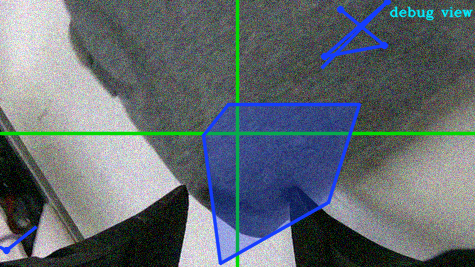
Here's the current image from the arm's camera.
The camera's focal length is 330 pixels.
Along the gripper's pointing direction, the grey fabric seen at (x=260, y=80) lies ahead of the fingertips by 0.032 metres.
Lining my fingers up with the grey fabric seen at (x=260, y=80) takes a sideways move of 0.010 metres right.
